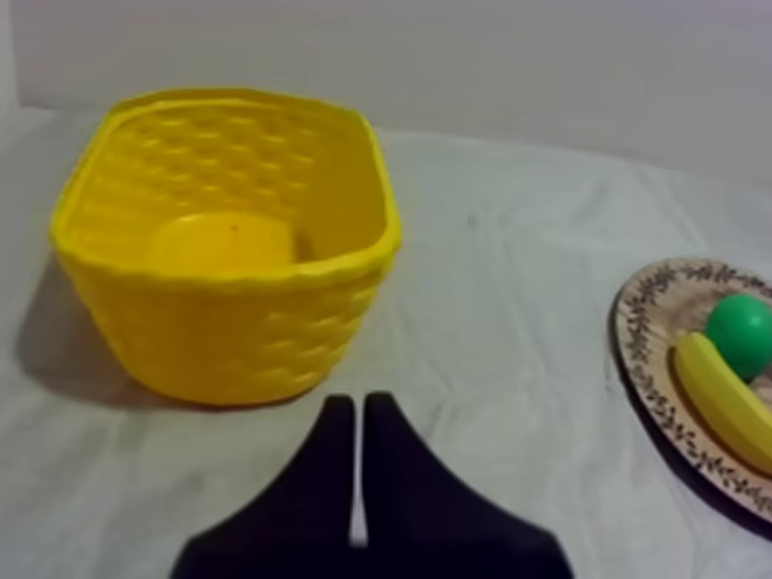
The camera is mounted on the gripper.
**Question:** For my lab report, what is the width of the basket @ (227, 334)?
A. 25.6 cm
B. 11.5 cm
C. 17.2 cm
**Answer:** C.

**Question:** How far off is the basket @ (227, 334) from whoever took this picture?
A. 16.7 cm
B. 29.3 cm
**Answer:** B.

